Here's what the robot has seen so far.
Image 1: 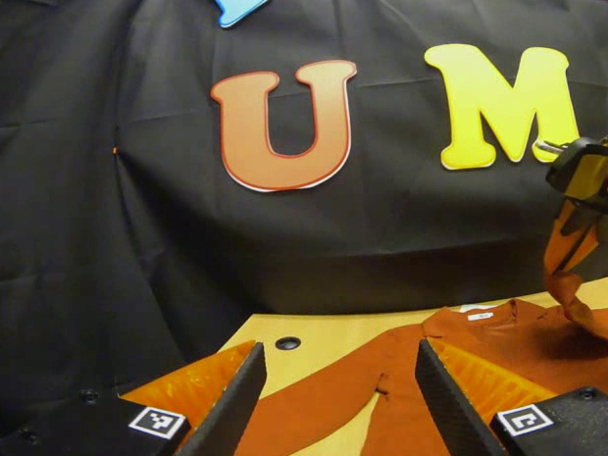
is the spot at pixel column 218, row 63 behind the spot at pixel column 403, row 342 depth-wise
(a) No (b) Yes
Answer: b
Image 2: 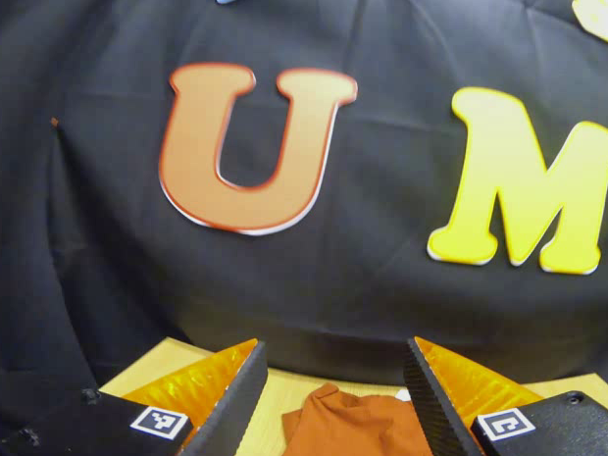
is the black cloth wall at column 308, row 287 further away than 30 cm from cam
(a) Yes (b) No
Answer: a
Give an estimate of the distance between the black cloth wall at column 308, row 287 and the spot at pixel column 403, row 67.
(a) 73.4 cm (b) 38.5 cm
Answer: b
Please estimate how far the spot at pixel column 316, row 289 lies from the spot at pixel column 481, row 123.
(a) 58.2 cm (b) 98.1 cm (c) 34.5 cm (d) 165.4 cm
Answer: c
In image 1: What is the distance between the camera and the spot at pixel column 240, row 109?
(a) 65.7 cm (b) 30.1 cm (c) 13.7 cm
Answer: a
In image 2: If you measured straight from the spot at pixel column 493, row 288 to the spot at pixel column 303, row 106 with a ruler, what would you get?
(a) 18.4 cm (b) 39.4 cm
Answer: b
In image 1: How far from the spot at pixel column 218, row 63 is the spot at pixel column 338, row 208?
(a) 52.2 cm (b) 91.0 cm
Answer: a
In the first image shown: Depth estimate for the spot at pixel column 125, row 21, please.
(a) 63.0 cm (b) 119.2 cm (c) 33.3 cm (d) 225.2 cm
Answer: a
